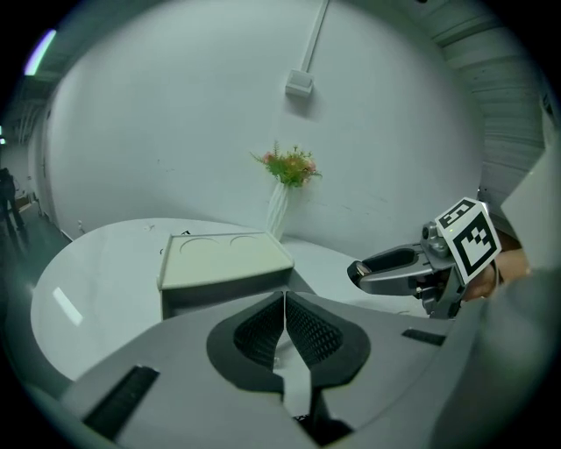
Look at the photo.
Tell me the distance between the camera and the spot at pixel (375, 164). 46.0 centimeters
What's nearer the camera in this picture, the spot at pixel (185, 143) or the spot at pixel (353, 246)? The spot at pixel (185, 143)
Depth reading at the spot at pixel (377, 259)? 19.8 centimeters
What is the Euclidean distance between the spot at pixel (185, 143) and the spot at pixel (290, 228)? 54.7 centimeters
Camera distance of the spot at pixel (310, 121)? 39.6 centimeters
